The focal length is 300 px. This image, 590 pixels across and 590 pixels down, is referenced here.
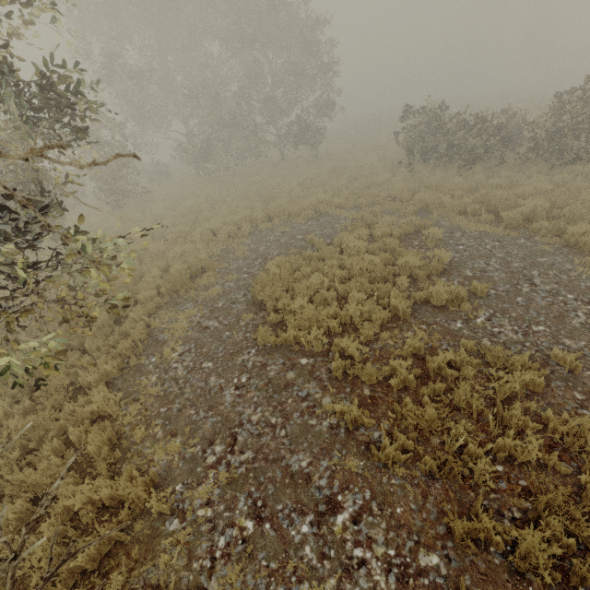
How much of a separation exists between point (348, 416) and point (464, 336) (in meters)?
3.27

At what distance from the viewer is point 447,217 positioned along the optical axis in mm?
11680

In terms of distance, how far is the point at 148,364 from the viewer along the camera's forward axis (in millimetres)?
6926

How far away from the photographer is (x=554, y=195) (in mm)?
10219

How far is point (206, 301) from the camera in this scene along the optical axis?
352 inches

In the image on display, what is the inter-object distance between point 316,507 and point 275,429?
1.36 m

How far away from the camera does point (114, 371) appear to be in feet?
21.8

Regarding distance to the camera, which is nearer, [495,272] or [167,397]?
[167,397]

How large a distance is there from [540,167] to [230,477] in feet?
57.3

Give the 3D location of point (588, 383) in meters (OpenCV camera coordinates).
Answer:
(4.88, 1.48, 4.90)

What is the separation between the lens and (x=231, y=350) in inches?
272

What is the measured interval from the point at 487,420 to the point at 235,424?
13.6ft

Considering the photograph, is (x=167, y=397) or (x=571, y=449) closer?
(x=571, y=449)

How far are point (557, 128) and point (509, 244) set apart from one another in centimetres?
916

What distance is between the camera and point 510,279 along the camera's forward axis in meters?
7.62

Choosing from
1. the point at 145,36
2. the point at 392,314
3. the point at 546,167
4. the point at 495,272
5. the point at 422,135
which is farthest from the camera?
the point at 145,36

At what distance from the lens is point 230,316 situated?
809 centimetres

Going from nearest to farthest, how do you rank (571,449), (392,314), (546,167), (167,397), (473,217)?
1. (571,449)
2. (167,397)
3. (392,314)
4. (473,217)
5. (546,167)

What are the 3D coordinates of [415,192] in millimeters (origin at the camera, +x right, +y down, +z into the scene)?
(5827, -4979, 14289)

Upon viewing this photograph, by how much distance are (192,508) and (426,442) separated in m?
3.56

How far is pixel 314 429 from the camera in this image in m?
4.95

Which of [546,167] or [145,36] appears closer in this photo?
[546,167]

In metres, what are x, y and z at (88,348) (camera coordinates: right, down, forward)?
(-5.21, 1.36, 7.45)
